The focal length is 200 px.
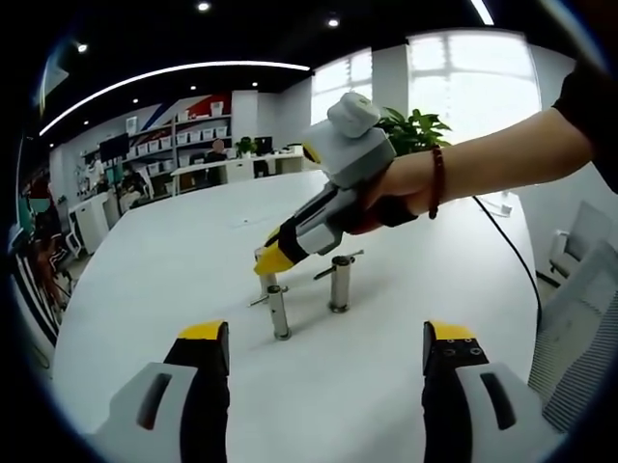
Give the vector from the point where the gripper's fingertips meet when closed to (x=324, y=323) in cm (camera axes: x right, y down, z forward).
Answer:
(0.0, 3.8, 9.2)

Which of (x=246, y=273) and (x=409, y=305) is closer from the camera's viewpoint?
(x=409, y=305)

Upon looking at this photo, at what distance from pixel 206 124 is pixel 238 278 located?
17.947 feet

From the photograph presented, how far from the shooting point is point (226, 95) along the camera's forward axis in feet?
13.604

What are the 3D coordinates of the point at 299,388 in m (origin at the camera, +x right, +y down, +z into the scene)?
(-0.018, 0.130, 0.137)

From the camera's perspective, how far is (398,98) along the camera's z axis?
88.13 inches

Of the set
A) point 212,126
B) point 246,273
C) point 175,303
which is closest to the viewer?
point 175,303

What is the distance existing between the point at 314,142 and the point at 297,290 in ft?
0.590

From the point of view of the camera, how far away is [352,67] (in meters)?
2.807

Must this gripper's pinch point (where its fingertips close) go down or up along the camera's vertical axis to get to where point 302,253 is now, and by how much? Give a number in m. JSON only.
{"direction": "up", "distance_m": 0.041}

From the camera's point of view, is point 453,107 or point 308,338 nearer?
point 308,338

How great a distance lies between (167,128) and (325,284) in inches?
221.23

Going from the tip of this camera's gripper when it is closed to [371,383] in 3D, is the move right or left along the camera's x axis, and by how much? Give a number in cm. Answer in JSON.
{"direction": "right", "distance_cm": 4.0}

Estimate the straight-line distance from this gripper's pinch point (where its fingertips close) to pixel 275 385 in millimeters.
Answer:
86

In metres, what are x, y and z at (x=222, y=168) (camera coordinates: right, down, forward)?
(-1.513, -1.020, 2.757)

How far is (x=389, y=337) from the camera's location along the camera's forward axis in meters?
0.186

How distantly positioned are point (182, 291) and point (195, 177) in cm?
485.0

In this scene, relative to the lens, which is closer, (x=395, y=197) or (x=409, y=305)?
(x=395, y=197)

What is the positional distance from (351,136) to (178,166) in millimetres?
5362

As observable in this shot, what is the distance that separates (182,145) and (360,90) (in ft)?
13.750

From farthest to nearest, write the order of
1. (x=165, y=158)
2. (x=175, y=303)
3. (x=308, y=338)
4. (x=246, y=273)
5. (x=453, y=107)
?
1. (x=165, y=158)
2. (x=453, y=107)
3. (x=246, y=273)
4. (x=175, y=303)
5. (x=308, y=338)

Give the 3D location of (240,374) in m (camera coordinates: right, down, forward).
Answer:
(-0.073, 0.127, 0.143)

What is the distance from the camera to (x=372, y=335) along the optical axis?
0.190 m

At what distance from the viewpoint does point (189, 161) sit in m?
4.041

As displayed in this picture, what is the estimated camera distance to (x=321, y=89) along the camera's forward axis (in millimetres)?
3662

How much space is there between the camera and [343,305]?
221 mm

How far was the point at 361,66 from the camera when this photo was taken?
2.643 metres
